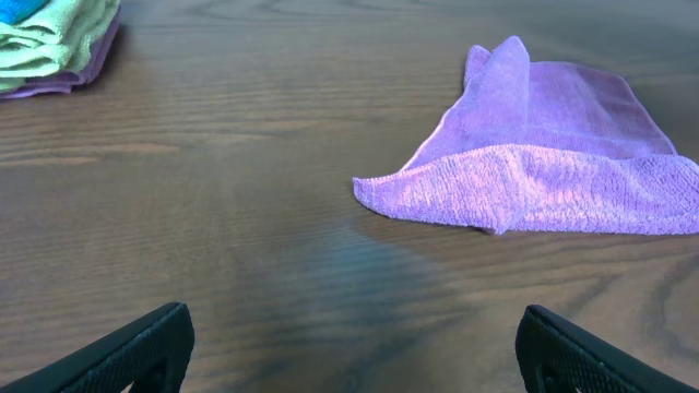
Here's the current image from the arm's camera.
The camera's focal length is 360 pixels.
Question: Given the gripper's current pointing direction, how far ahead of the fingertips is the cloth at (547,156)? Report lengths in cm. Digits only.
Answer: 16.5

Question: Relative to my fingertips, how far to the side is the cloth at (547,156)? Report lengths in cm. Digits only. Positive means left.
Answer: -13.8

